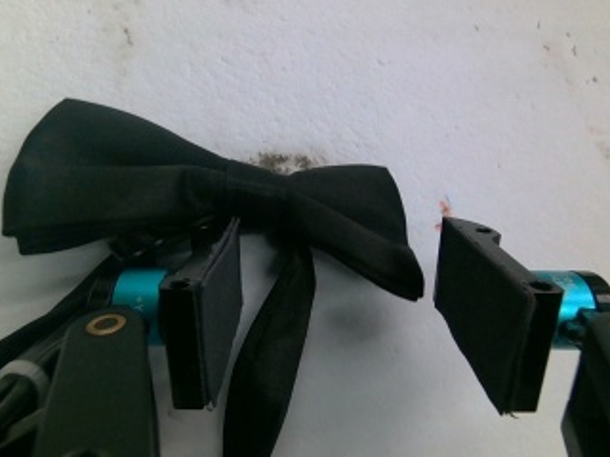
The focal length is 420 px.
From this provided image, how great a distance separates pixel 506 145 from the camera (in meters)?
0.16

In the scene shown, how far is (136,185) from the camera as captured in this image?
0.278 ft

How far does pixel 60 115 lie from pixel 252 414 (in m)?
0.08

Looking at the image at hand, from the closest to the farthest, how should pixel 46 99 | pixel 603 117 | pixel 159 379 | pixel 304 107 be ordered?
pixel 159 379
pixel 46 99
pixel 304 107
pixel 603 117

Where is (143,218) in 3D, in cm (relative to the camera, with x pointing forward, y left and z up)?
(8.3, 3.3, 0.2)

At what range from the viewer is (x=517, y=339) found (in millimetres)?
71

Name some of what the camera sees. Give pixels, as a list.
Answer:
- black satin bow tie [210,195]

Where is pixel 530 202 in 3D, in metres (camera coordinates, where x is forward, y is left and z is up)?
(0.153, -0.083, 0.009)

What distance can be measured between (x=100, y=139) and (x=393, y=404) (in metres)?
0.10

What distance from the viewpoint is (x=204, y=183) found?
0.290 feet

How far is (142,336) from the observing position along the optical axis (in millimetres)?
62

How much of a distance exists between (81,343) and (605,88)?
0.23 meters

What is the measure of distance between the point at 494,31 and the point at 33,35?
174mm

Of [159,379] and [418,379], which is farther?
[418,379]

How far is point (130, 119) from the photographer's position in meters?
0.09

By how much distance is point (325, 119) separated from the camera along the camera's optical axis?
5.39 inches

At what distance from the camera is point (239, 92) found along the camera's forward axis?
130mm

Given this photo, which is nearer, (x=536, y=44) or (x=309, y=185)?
(x=309, y=185)
